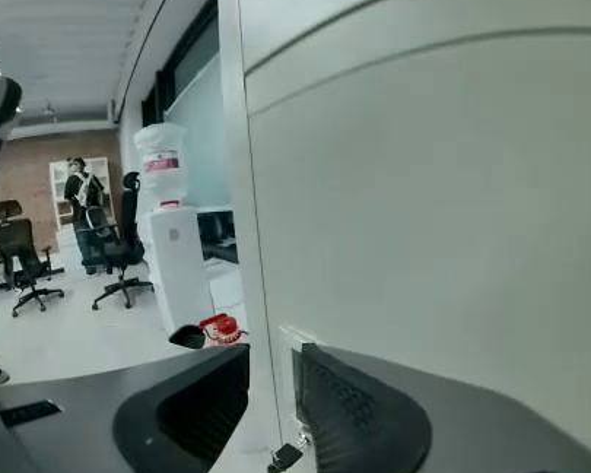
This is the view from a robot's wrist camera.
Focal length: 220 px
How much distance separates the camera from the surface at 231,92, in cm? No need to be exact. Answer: About 14 cm
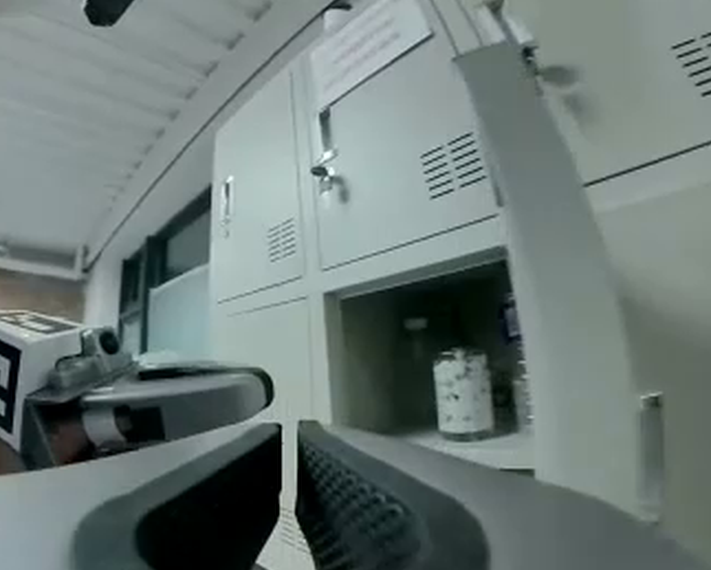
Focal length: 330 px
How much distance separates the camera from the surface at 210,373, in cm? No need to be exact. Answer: About 19 cm
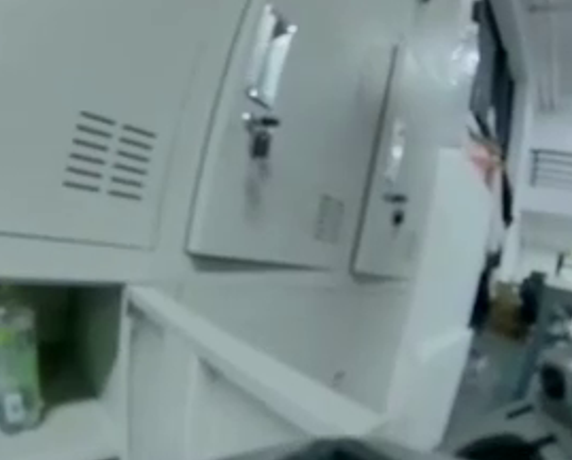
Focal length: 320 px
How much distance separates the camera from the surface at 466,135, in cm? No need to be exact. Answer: About 135 cm
